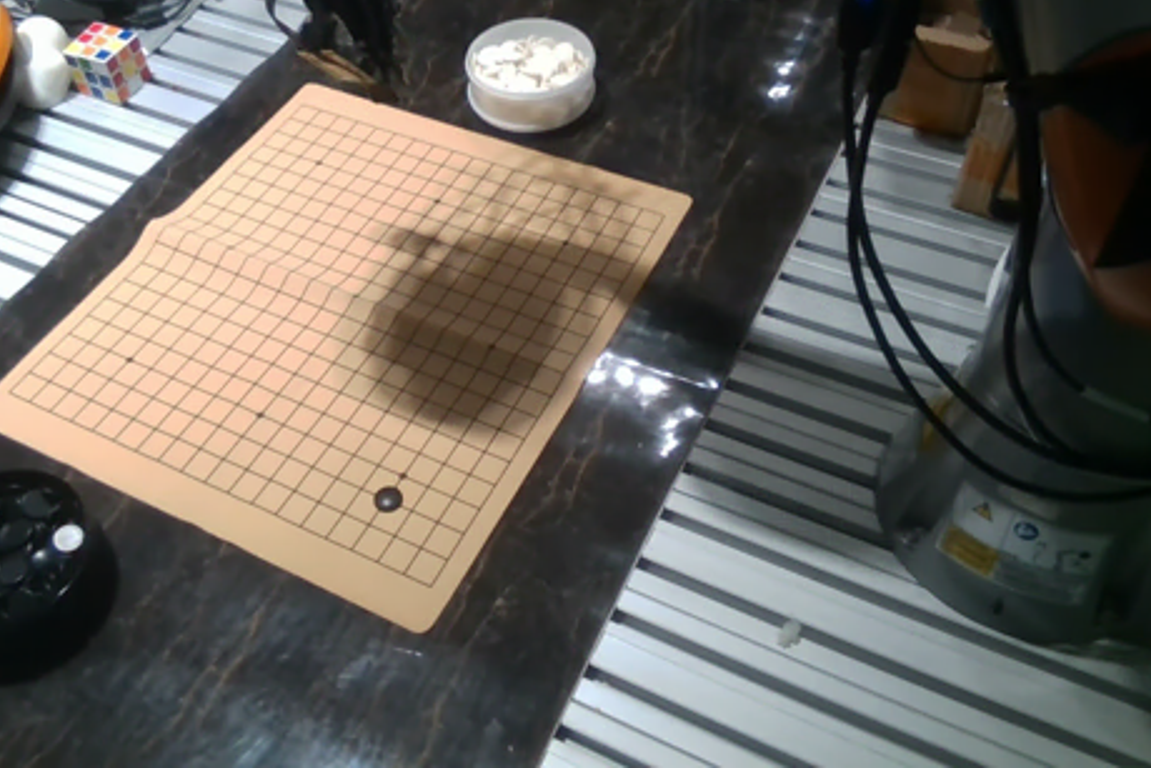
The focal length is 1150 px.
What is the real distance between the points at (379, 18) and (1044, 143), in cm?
46.5
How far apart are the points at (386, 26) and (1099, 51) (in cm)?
49.0
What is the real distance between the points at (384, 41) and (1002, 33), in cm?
44.3
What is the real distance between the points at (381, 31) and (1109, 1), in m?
0.492
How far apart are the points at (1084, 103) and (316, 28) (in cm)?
46.4
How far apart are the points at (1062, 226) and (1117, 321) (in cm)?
5.1
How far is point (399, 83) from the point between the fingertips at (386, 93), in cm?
1.2
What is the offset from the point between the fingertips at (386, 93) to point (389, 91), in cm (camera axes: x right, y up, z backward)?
0.4, -0.2, 1.9
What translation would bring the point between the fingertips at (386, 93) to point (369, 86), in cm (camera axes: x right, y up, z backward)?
-0.9, 0.0, 2.8
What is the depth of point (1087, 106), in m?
0.489
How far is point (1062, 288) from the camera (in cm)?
55.0
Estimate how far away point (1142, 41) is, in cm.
46.7
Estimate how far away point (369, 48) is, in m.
0.795
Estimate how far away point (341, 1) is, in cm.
75.8
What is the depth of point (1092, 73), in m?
0.483
